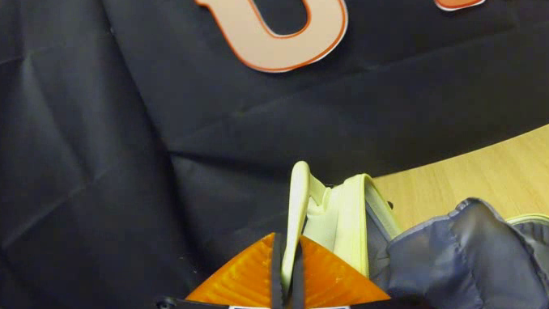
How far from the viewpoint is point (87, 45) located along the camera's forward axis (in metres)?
0.50

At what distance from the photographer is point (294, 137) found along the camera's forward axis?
595 millimetres

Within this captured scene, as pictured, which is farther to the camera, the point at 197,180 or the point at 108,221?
the point at 197,180

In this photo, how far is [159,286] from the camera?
0.56 metres

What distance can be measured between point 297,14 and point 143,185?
1.957 feet

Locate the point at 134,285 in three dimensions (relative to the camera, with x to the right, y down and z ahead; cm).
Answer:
(-35.1, 38.9, 50.9)

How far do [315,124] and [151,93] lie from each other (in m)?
0.45

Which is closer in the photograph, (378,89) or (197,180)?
(378,89)

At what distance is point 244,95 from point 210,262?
56.4 cm

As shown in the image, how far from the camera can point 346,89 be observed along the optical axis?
0.49 metres

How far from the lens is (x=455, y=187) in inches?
17.82

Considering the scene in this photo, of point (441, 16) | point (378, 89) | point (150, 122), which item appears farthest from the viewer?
point (150, 122)

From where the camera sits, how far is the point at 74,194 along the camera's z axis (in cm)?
48.5

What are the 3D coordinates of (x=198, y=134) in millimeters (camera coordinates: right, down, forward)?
(-199, -56, 659)

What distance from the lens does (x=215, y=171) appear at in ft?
2.37

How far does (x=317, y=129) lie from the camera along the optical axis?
1.867 ft

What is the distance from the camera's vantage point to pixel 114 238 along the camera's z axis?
522 millimetres

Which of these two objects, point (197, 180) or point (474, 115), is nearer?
point (474, 115)

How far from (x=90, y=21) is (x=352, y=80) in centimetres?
71.2

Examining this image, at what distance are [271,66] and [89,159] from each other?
1.668ft

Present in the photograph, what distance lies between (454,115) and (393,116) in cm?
14.5

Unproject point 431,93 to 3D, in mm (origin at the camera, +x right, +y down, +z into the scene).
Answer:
(319, -132, 441)

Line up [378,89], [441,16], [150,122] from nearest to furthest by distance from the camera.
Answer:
[441,16], [378,89], [150,122]
